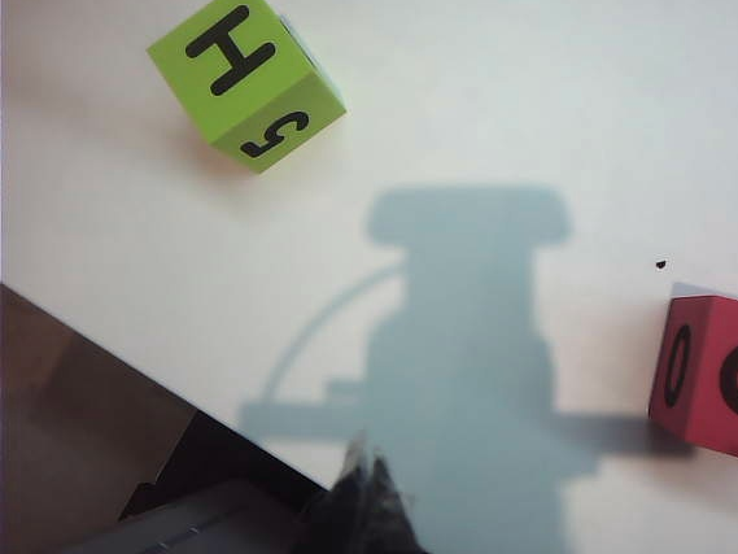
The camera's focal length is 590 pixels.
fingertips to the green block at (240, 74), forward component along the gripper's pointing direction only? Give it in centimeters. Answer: 16.9
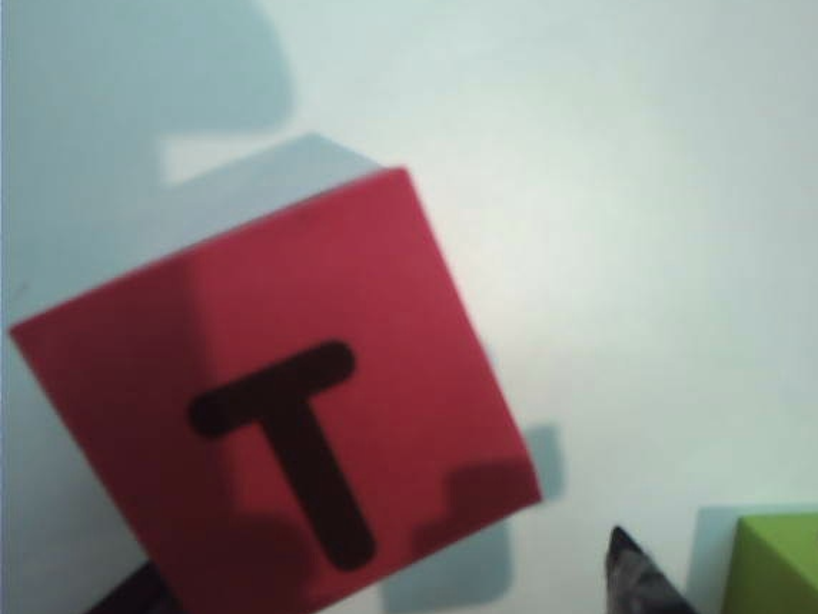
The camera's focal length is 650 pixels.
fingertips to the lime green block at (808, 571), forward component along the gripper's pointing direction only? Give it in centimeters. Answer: 2.8
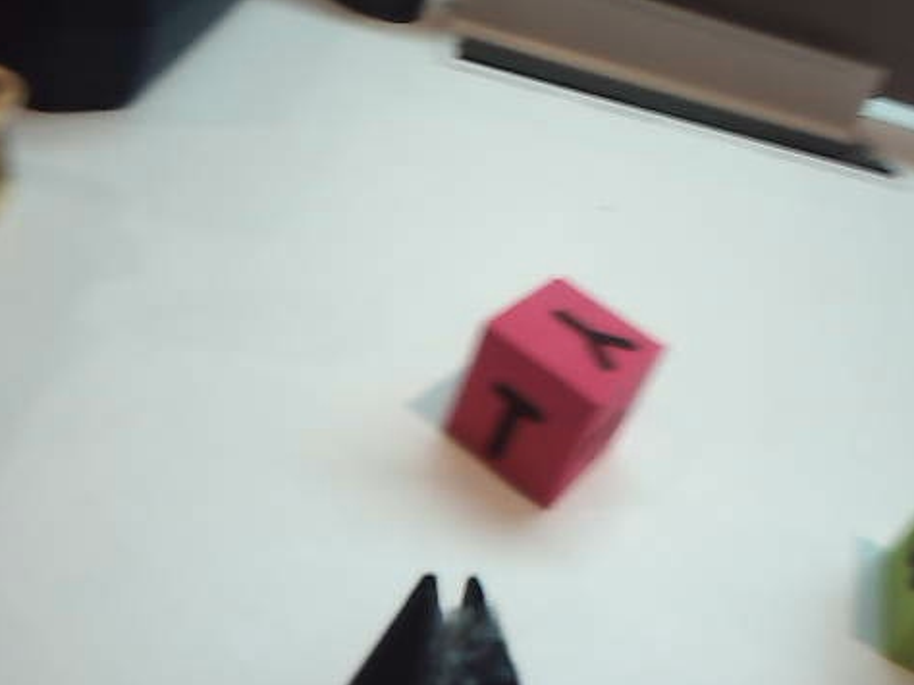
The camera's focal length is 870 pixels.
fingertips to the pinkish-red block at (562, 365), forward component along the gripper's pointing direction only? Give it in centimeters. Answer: 16.9
